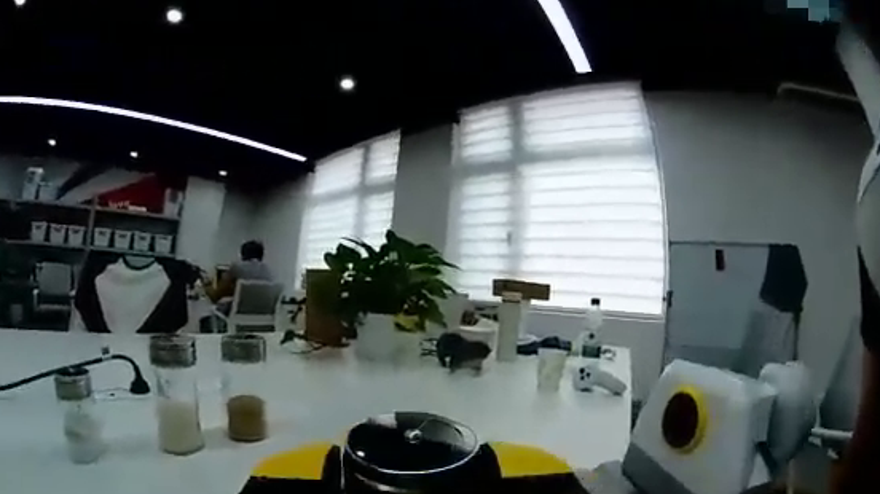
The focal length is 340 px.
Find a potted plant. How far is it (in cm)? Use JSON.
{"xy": [394, 286], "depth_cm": 88.1}
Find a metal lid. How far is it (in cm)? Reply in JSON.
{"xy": [397, 443], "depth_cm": 9.9}
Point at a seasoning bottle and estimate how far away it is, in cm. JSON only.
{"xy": [171, 352], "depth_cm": 26.2}
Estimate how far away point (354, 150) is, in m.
3.644
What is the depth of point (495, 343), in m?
1.139
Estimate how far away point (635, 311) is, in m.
1.762
